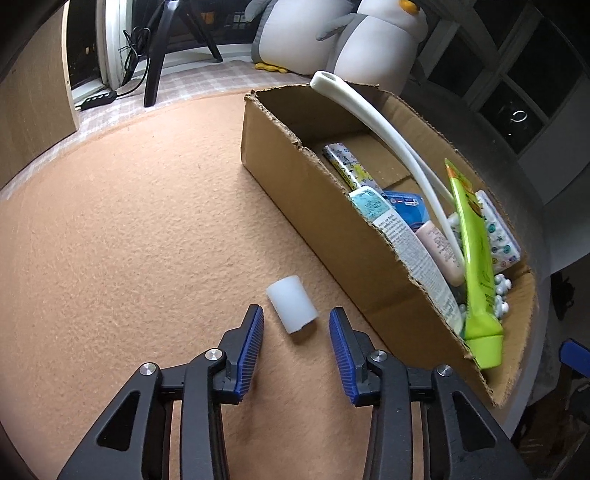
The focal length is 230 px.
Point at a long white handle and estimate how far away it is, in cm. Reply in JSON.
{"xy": [375, 122], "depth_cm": 12.8}
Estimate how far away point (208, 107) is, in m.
0.204
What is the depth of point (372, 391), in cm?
6.3
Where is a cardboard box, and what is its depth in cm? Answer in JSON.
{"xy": [332, 210], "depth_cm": 11.0}
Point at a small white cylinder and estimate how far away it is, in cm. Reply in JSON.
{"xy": [291, 308], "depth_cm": 12.2}
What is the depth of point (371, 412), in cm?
11.3
